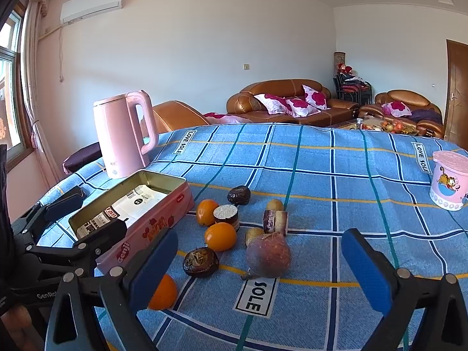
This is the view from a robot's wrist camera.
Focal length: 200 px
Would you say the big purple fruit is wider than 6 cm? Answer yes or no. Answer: no
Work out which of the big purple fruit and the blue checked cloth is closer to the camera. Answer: The big purple fruit sits closer.
